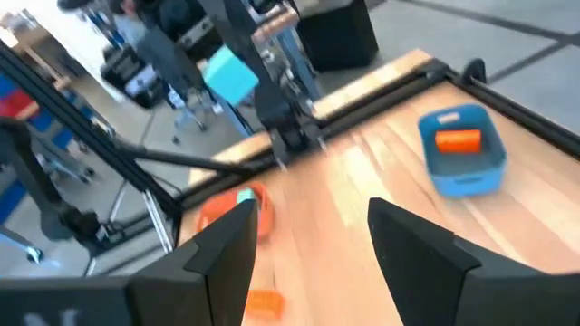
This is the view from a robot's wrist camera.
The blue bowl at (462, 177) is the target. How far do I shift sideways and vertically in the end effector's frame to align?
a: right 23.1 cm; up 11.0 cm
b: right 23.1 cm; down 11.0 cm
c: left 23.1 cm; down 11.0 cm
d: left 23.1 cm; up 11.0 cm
b
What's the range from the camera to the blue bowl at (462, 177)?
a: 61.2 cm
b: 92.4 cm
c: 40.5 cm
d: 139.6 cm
c
